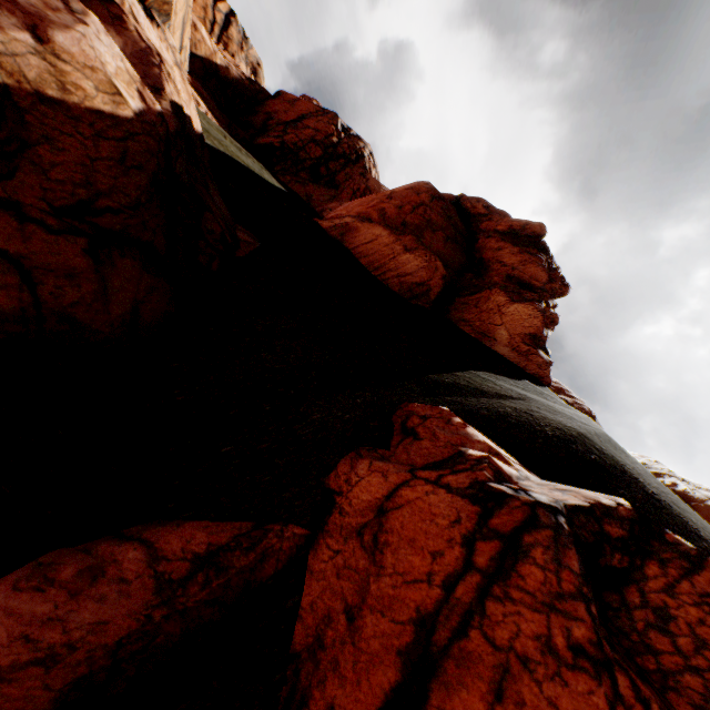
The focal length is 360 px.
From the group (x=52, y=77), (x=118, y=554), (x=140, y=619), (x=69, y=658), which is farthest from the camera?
(x=52, y=77)

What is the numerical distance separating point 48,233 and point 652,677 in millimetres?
8843

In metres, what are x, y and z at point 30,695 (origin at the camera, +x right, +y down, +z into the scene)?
(-2.62, 2.75, 2.87)

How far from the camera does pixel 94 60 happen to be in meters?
6.03

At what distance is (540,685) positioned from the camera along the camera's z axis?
9.07 feet

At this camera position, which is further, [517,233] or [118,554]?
[517,233]

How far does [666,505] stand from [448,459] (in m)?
4.28

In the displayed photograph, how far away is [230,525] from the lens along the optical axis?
14.7ft

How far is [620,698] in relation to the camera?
8.69ft

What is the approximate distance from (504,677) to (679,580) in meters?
2.09

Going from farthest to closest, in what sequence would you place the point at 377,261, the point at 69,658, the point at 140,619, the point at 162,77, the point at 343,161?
the point at 343,161, the point at 377,261, the point at 162,77, the point at 140,619, the point at 69,658

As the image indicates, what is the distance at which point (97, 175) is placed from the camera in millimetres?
6227

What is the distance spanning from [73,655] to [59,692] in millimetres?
266

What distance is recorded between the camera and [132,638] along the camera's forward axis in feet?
11.2

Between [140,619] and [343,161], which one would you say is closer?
[140,619]

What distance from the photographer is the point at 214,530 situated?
4.31 meters

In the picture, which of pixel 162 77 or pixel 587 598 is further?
pixel 162 77

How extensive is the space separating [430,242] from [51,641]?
17.4 m

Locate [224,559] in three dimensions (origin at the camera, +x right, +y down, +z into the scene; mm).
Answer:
(-1473, 2313, 4012)

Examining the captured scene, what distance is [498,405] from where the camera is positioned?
7.61m

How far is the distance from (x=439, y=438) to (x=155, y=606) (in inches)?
161

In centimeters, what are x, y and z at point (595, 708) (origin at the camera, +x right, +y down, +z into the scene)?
(177, 260, 261)

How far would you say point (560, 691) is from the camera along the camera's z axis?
2.71 metres
